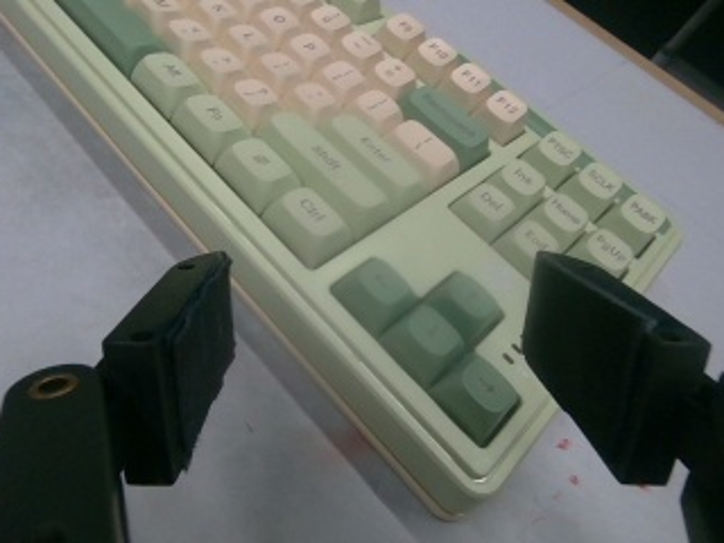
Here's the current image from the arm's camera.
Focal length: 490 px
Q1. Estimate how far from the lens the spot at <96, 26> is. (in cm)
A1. 16.4cm

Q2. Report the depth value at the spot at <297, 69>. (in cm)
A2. 17.7cm

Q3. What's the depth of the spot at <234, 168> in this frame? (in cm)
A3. 14.6cm

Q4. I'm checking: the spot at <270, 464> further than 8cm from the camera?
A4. yes

